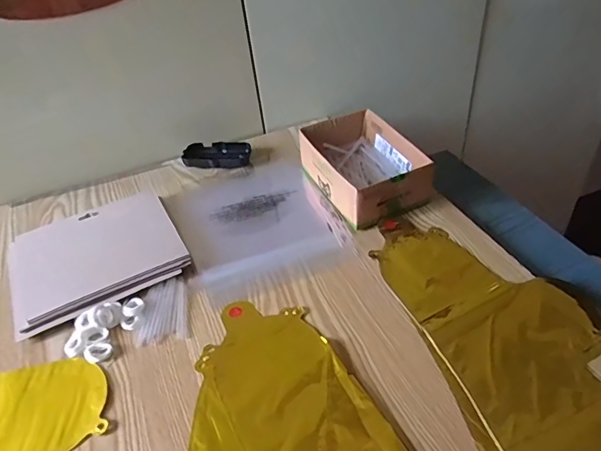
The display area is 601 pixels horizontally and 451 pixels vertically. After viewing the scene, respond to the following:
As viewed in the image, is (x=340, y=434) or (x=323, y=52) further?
(x=323, y=52)

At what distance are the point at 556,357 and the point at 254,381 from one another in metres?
0.31

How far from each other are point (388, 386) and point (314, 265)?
0.614 feet

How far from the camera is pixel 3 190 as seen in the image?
0.74 metres

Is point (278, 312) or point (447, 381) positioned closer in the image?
point (447, 381)

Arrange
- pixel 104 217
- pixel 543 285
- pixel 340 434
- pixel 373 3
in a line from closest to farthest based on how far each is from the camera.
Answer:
pixel 340 434
pixel 543 285
pixel 104 217
pixel 373 3

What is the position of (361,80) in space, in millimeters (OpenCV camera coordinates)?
(125, -297, 952)

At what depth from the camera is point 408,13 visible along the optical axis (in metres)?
0.88

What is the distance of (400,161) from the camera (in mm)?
691

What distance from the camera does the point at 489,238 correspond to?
0.61 meters

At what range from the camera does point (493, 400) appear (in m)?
0.45

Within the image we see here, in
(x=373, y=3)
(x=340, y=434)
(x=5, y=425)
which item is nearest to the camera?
(x=340, y=434)

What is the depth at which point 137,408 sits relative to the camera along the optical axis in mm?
474

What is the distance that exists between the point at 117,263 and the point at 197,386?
215mm

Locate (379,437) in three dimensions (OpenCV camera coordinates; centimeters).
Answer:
(7.2, 19.4, 42.4)

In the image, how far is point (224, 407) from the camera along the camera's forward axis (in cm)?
46.4

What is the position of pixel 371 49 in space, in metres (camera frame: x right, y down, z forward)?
(0.142, -0.349, 0.921)

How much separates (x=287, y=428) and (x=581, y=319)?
1.145 ft

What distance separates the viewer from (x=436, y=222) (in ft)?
2.10

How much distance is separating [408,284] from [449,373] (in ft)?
0.41

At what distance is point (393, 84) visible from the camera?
95.4cm

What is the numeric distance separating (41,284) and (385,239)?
437 millimetres

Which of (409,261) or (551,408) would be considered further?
(409,261)
